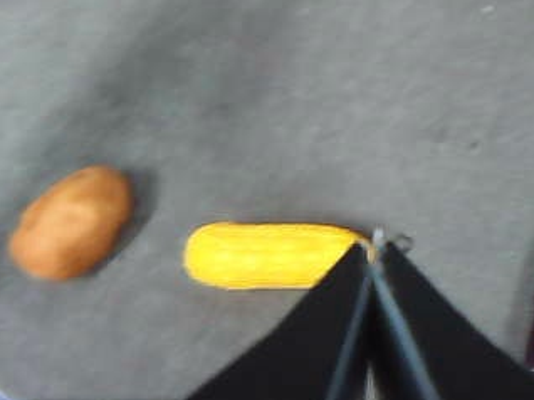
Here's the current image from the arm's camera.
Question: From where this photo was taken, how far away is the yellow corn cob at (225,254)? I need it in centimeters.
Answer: 49.2 cm

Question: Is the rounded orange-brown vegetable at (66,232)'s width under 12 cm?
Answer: yes

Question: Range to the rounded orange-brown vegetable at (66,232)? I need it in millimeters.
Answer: 541 mm

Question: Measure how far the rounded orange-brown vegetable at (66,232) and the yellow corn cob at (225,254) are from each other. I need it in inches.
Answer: 5.2 in

